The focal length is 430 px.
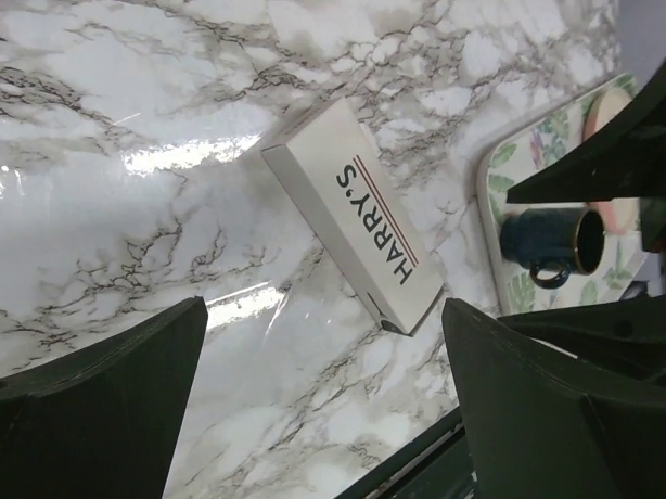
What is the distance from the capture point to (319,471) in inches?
12.27

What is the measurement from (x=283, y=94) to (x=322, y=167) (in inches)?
2.40

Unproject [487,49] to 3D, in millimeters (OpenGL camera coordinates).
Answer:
(155, 201, -422)

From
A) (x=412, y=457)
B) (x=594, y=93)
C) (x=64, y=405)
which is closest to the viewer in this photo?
(x=64, y=405)

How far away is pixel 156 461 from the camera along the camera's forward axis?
0.111 meters

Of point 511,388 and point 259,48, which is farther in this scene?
point 259,48

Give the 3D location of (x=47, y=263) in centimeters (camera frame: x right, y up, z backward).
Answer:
(-13.7, -0.7, -20.5)

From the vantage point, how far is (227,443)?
0.872ft

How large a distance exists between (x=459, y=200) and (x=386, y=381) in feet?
0.595

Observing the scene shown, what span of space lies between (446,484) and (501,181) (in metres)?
0.308

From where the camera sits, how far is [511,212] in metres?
0.452

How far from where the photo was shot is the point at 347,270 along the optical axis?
1.010 ft

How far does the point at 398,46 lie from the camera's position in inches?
13.57

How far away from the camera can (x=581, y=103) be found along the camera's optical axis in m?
0.551

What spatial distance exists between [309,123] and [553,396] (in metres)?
0.218

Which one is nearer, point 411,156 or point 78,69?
point 78,69

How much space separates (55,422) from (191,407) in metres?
0.192

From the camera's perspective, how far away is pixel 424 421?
38.5 cm

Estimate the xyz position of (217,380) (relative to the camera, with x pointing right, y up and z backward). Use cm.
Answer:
(-7.1, -8.0, -26.0)

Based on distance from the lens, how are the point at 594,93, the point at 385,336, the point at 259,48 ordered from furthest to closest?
the point at 594,93
the point at 385,336
the point at 259,48

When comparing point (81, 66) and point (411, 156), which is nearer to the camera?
point (81, 66)

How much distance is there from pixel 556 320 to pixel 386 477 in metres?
0.220

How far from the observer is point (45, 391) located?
72 mm
